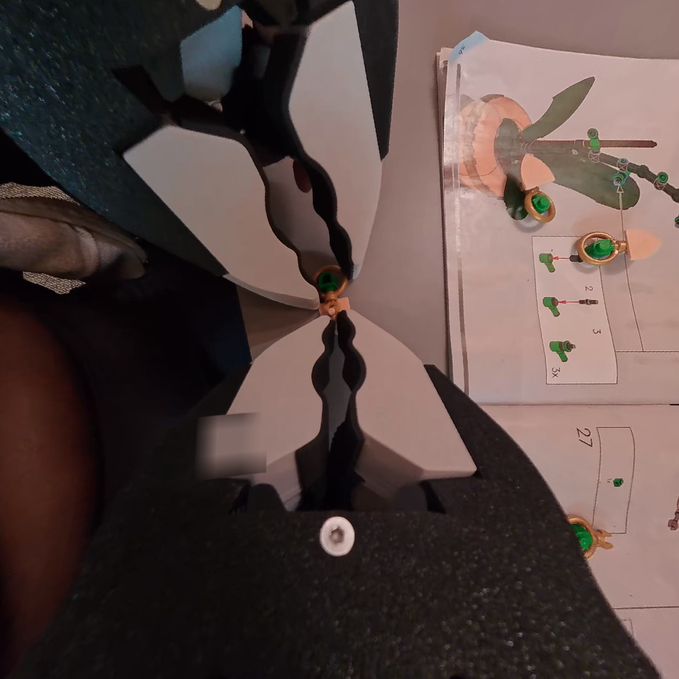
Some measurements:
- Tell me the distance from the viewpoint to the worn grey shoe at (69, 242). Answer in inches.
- about 8.1 inches
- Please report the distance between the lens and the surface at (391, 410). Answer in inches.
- about 3.1 inches
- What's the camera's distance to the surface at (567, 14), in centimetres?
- about 16.7 centimetres
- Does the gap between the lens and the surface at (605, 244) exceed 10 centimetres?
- yes
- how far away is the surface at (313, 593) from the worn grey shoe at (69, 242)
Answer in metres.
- about 0.274 metres
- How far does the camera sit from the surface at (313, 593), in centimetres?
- about 4.3 centimetres
